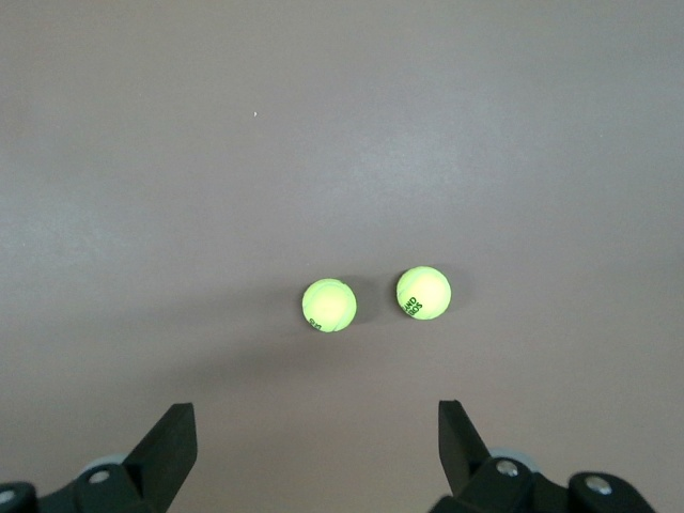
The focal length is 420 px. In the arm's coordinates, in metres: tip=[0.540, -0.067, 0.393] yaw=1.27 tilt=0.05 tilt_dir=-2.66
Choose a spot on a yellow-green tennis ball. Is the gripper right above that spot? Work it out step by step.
Yellow-green tennis ball: at (328, 301)
Where the gripper would land: (343, 283)
Offset right in the image ~ -0.018 m
Offset up in the image ~ -0.019 m
Image right, in the arm's axes = (cos(yaw), sin(yaw)) = (cos(1.27), sin(1.27)) = (0.296, 0.955)
Image up, in the arm's axes = (-sin(yaw), cos(yaw)) = (-0.955, 0.296)
Move = offset right * image right + offset up * image up = -0.018 * (0.296, 0.955) + (-0.019) * (-0.955, 0.296) = (0.013, -0.023) m
New position = tip + move = (0.540, -0.067) + (0.013, -0.023) = (0.553, -0.090) m
Length of the move = sqrt(0.013**2 + (-0.023)**2) = 0.026 m
Lined up (within 0.02 m)? 0.026 >= 0.02, so no
